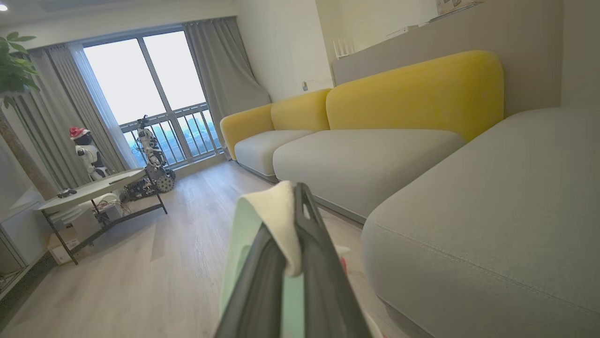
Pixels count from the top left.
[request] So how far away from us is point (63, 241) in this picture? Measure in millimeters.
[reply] 1546 millimeters
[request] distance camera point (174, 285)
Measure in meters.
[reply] 1.105 meters
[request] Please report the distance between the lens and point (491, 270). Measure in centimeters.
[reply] 37.6 centimeters
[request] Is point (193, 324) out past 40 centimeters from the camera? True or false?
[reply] True
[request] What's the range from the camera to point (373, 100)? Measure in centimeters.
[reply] 148.6 centimeters
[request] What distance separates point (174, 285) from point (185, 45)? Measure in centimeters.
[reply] 331.8 centimeters
